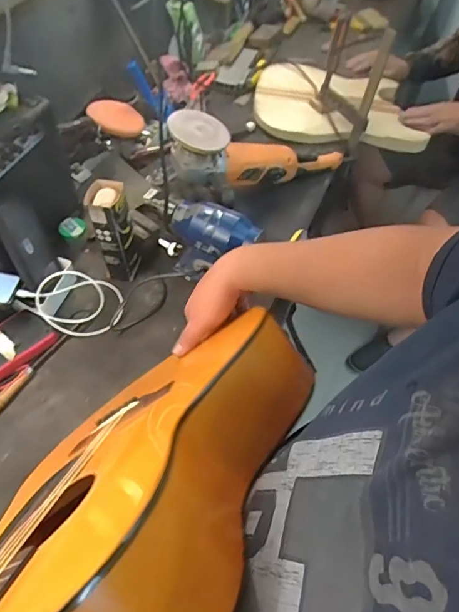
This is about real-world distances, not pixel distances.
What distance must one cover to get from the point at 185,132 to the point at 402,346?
0.700m

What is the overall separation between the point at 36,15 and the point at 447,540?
1.145 meters

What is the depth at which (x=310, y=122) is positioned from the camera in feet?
4.239

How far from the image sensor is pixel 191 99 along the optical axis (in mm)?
1236

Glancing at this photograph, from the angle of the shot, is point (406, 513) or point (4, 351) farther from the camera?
point (4, 351)

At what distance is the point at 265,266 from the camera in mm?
520

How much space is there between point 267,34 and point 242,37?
0.119m

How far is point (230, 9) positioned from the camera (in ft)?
4.462

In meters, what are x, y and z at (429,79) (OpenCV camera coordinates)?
(0.668, -0.752, 1.519)

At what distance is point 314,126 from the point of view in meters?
1.299

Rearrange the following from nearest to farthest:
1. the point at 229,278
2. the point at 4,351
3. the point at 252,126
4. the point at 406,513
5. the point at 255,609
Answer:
the point at 406,513
the point at 255,609
the point at 229,278
the point at 4,351
the point at 252,126

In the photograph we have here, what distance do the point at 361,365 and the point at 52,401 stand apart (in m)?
1.112

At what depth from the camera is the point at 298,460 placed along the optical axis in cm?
31.5

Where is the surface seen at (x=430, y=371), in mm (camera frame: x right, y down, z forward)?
(111, 36, 246)

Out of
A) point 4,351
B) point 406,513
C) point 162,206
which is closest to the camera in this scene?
point 406,513

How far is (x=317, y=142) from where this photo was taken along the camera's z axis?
1.204 m

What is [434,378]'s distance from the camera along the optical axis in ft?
0.790

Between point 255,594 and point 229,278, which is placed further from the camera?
point 229,278

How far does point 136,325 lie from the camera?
0.840 meters

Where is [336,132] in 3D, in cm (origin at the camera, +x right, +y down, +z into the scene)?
(28.0, -45.1, 119.2)

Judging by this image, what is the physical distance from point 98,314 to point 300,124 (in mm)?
852

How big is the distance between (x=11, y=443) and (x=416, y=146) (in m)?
1.153

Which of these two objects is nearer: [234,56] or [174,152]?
[174,152]
